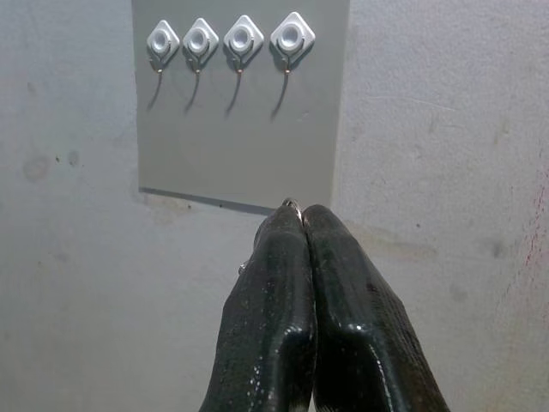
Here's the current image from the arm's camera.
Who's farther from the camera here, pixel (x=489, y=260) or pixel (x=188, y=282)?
Farther: pixel (x=188, y=282)

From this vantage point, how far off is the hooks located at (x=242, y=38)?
Maybe 41.3 cm.

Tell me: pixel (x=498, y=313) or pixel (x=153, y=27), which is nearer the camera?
Pixel (x=498, y=313).

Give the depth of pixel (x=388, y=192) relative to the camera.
Maybe 39.1 cm.

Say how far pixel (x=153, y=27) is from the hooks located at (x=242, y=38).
About 14.0 cm, straight-line.

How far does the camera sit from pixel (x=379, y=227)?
The camera is 40.2 cm from pixel (x=379, y=227).

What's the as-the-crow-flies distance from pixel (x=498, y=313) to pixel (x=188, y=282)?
Around 40.9 cm, point to point.

